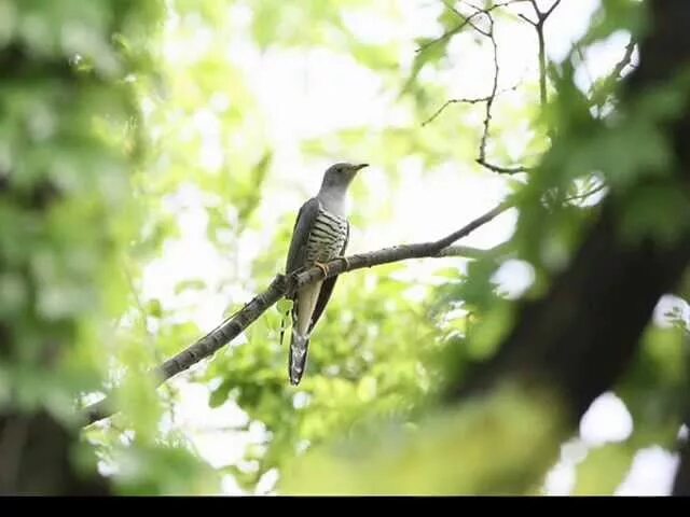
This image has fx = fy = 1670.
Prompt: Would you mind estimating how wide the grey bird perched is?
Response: A grasp on the grey bird perched requires a jaw opening of about 0.07 metres.

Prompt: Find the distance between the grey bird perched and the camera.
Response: The camera is separated from the grey bird perched by 2.27 metres.

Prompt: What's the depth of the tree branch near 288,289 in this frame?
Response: Seen from the camera, the tree branch near 288,289 lies at a depth of 2.18 metres.

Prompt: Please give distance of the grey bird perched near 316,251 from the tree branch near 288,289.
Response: Between the grey bird perched near 316,251 and the tree branch near 288,289, the distance is 0.11 metres.

